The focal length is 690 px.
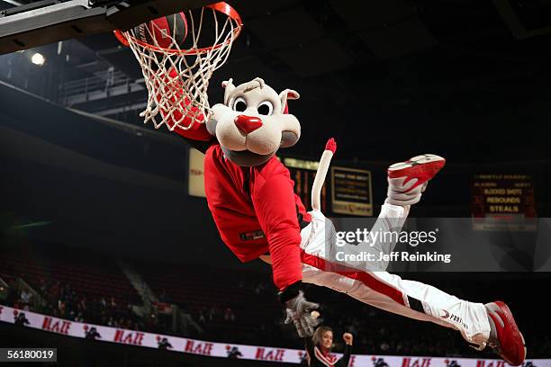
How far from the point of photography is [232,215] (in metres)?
3.95

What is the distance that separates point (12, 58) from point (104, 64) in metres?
1.53

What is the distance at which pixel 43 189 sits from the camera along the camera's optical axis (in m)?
13.0

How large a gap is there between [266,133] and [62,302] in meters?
8.78

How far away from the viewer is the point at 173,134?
13578 millimetres

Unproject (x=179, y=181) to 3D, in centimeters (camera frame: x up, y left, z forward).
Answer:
(5, 194, 1397)

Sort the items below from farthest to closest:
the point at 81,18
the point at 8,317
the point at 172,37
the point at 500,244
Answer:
the point at 500,244
the point at 8,317
the point at 172,37
the point at 81,18

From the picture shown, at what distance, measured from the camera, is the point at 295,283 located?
11.7 feet

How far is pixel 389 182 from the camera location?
4.57 meters

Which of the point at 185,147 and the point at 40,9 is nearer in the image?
the point at 40,9

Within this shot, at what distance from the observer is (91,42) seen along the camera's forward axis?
33.2 feet

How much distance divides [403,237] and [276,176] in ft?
4.79

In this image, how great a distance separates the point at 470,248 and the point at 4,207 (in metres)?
8.30

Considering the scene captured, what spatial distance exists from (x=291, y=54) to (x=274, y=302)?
228 inches

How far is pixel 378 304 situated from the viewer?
4.44 meters

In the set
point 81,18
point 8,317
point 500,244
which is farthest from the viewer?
point 500,244

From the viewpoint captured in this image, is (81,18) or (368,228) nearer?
(81,18)

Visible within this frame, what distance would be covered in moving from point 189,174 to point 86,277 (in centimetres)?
326

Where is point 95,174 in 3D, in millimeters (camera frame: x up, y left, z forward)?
(170, 3564, 13688)

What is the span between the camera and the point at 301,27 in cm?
902

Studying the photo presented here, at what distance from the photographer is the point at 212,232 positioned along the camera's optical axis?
14289mm

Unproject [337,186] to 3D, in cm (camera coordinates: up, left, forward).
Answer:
(-5, -105, 1177)

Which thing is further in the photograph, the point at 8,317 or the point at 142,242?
the point at 142,242
